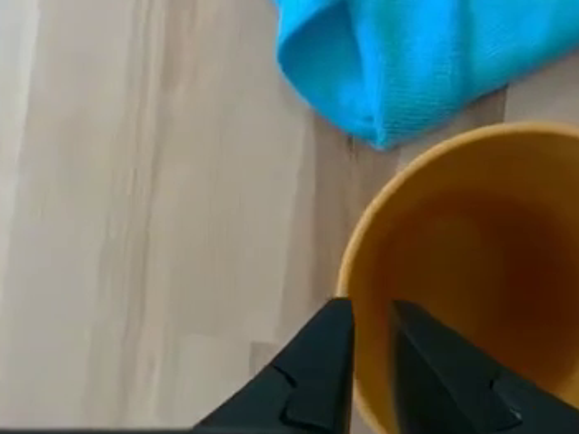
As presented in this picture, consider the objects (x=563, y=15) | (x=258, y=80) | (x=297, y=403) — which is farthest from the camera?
(x=258, y=80)

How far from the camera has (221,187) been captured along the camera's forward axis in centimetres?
25.3

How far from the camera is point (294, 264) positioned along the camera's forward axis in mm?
248

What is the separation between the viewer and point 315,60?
225mm

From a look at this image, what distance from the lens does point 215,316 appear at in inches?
9.95

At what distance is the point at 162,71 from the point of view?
25.8 cm

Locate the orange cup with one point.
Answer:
(535, 274)

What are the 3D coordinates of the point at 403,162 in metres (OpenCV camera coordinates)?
(0.052, -0.025, 0.241)

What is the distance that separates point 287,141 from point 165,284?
0.291ft

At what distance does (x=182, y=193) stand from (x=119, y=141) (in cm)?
4.0

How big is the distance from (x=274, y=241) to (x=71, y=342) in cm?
11.0

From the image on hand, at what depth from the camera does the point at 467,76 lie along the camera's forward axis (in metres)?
0.216

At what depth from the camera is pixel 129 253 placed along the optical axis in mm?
259

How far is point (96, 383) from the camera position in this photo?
260 mm

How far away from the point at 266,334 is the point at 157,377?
0.056 metres

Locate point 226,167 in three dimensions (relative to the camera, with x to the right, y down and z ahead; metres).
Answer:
(-0.029, -0.023, 0.253)

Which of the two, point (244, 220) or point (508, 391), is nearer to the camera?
point (508, 391)

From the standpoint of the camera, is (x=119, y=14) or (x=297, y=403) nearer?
(x=297, y=403)
